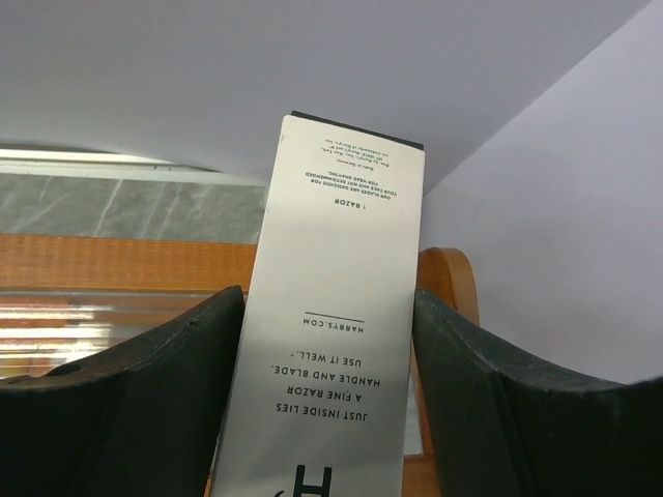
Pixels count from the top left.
Is the separation between the long white box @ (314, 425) and the tool tip below 4 inches? Reply YES or NO.

YES

